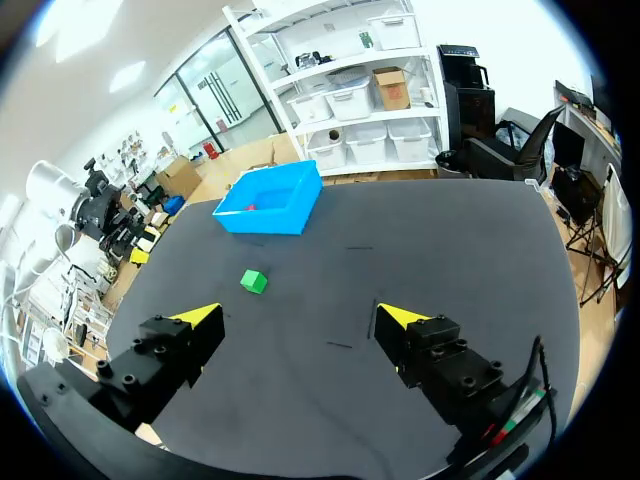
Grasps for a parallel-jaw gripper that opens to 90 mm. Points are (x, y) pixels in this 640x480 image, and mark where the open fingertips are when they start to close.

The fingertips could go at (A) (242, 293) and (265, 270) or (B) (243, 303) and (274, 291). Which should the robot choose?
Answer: A

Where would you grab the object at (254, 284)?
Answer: [[242, 291], [272, 278]]

